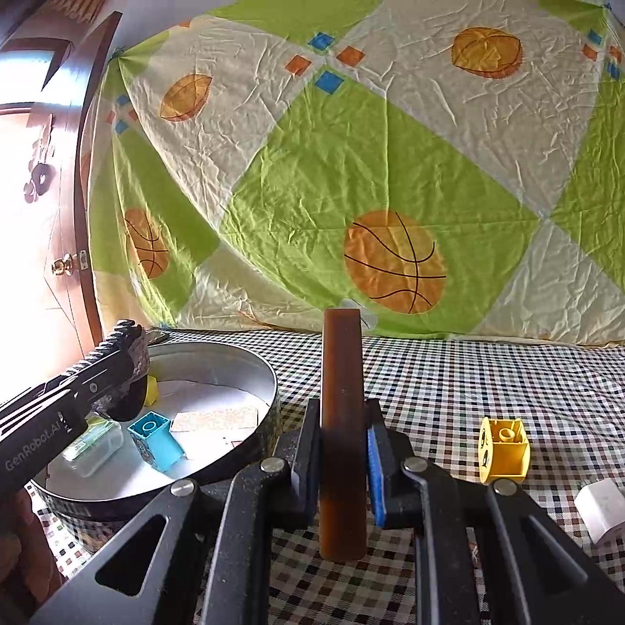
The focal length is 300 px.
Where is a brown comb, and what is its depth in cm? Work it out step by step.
Pixel: (341, 384)
Endpoints: (320, 435), (365, 435)
Apparent size = 365 - 320 = 45 px
Actual size ~ 1.6 cm
Distance = focal length * actual size / apparent size = 300 * 1.6 / 45 = 10.7 cm
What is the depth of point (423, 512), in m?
0.061
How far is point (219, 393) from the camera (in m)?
0.333
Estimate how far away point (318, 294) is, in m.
0.493
